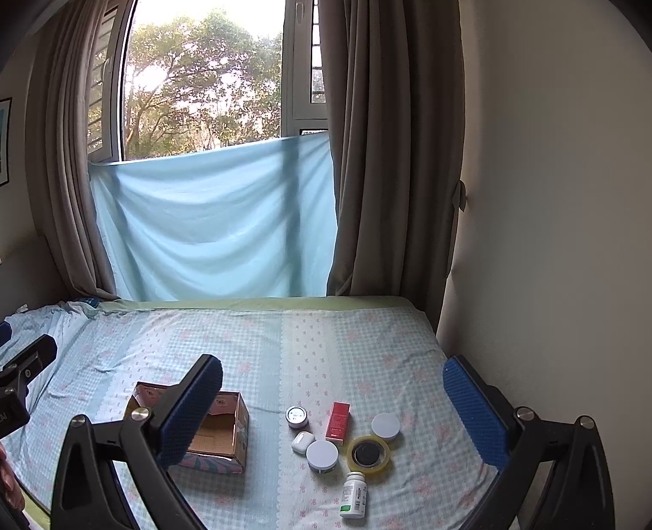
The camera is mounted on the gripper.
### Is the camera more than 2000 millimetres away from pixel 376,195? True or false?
False.

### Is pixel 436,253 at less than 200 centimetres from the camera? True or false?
True.

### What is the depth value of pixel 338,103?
Maybe 76.4 centimetres.

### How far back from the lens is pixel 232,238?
About 112.1 centimetres from the camera.

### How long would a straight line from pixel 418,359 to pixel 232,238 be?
Looks like 90.6 centimetres.

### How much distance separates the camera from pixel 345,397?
It's 61.4 centimetres away.

